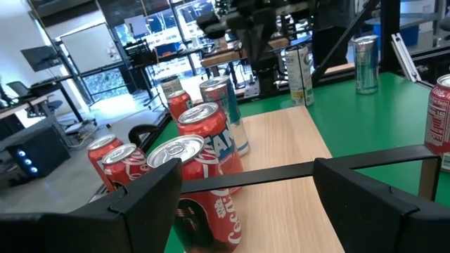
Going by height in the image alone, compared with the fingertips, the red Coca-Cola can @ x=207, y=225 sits lower.
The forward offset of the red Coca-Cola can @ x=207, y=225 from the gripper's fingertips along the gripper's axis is 6.8cm.
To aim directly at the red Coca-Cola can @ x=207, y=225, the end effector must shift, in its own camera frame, down.
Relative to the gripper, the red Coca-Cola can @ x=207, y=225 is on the left.
